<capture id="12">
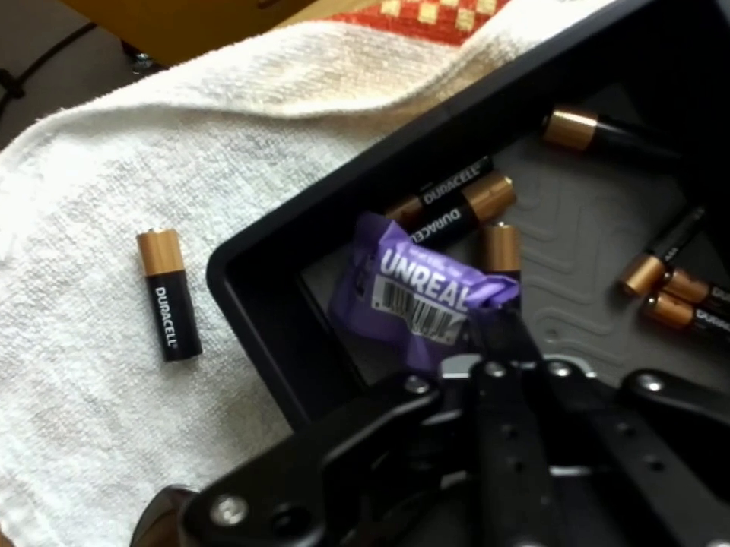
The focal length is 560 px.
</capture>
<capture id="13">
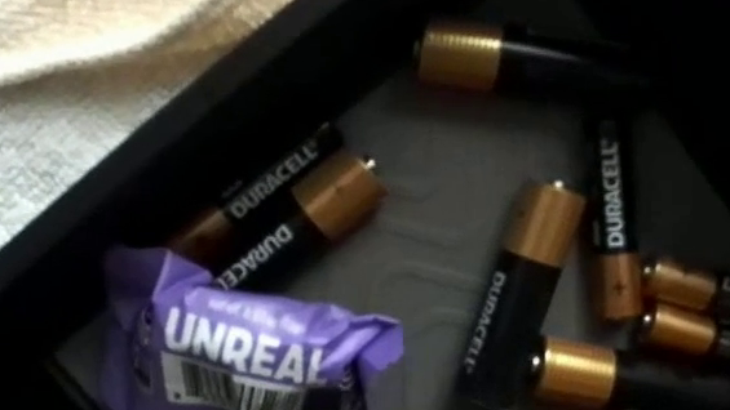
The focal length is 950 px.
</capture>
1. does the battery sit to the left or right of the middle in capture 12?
Left
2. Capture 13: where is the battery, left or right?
Right
